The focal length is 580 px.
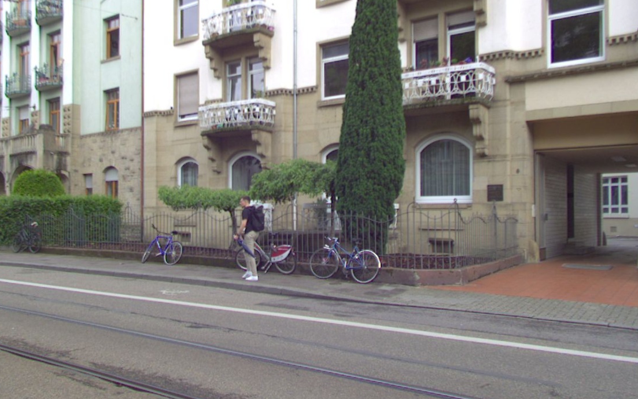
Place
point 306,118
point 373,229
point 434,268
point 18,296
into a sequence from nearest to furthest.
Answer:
point 18,296 → point 434,268 → point 373,229 → point 306,118

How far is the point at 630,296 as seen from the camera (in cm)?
1076

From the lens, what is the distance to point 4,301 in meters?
9.42

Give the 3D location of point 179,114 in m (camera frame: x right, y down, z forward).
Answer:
(-6.11, -3.59, 24.66)

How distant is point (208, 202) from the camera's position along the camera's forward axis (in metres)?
17.3

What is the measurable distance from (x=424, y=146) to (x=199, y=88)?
10.3 meters

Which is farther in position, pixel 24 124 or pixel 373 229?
pixel 24 124

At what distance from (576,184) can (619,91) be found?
825cm

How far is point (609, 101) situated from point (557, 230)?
18.8 feet

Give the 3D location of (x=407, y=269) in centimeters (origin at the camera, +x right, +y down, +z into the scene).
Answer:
(178, 140, 1216)

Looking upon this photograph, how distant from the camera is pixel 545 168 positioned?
712 inches

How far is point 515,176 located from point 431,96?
10.3 feet

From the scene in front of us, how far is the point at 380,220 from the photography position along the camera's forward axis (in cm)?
1324

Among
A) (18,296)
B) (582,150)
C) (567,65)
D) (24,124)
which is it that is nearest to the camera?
(18,296)

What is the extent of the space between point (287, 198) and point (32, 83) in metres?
20.4

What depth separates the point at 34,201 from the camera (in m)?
20.7

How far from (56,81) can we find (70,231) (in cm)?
1505

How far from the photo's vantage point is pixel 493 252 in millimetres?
16854

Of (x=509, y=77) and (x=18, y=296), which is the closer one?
(x=18, y=296)

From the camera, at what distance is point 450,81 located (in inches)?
652

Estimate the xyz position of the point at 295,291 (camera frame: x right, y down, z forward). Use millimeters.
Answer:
(-477, 1755, 11375)

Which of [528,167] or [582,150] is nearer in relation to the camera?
[528,167]

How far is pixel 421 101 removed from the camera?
17.3 metres
